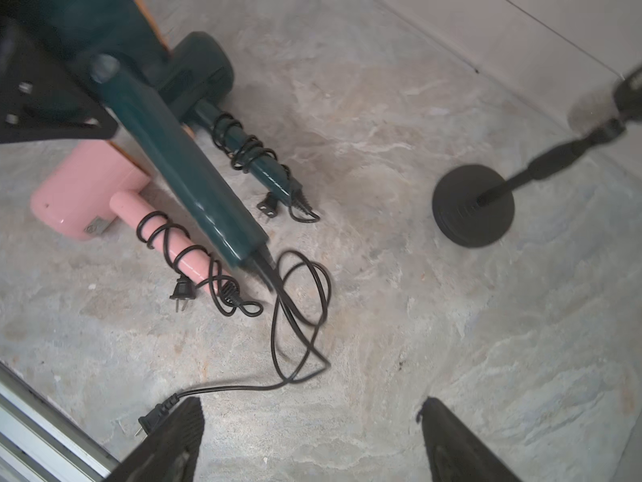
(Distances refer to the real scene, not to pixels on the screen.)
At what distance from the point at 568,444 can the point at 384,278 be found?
1.040 feet

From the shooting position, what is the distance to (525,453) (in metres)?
0.354

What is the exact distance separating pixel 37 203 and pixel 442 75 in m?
0.573

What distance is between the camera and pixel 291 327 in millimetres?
353

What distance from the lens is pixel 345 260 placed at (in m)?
0.380

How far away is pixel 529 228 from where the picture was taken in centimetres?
41.8

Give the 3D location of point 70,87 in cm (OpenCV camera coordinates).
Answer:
(-15.3, -8.7, 16.3)

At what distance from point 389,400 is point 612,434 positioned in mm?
312

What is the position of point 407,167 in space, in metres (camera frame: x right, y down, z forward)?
(0.128, -0.102, 0.418)

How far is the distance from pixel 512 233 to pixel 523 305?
98mm

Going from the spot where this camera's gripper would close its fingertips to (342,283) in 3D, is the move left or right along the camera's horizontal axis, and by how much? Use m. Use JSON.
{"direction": "right", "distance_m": 0.031}

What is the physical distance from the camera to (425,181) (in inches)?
16.38

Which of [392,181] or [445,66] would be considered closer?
[392,181]

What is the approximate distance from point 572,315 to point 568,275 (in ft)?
0.176

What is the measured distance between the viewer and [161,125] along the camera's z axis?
0.172 m

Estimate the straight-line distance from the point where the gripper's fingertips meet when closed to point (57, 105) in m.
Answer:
0.224

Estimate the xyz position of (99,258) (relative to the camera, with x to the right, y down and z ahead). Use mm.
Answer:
(-296, 21, 348)

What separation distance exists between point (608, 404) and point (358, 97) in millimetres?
539

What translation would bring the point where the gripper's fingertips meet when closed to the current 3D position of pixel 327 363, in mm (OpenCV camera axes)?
(11, 97, 259)

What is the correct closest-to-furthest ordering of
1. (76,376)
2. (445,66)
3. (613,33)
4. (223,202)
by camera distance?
(223,202), (76,376), (613,33), (445,66)

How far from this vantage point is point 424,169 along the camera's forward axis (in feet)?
1.377

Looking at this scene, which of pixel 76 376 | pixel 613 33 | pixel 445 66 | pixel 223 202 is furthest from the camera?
pixel 445 66

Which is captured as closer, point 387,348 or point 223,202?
point 223,202

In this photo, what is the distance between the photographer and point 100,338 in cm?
32.9

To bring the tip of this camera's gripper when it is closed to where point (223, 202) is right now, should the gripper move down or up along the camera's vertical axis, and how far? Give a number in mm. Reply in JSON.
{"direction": "up", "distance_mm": 78}

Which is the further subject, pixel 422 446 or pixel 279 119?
pixel 279 119

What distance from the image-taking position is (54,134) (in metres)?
0.177
